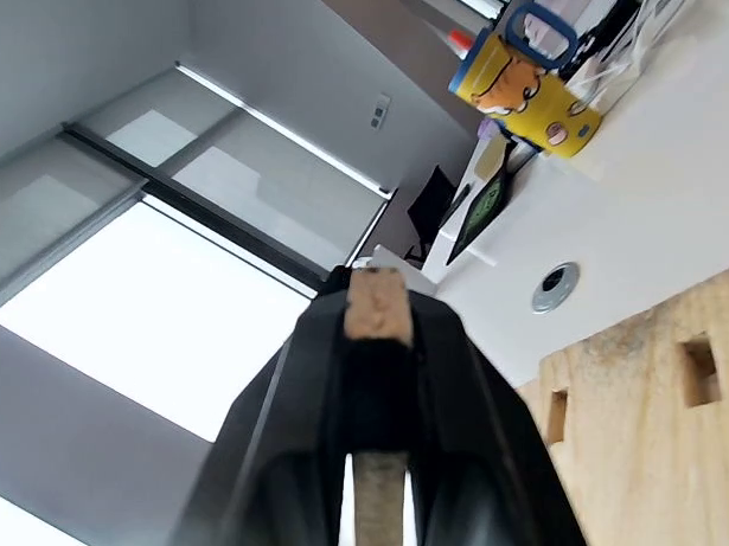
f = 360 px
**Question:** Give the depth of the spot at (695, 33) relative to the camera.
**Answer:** 0.385 meters

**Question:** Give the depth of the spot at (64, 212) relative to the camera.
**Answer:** 2.042 meters

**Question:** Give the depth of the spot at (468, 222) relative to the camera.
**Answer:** 0.912 meters

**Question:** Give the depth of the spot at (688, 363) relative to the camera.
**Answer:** 0.167 meters

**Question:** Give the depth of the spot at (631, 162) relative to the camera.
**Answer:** 0.365 meters

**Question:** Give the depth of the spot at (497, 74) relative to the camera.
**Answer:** 0.492 meters

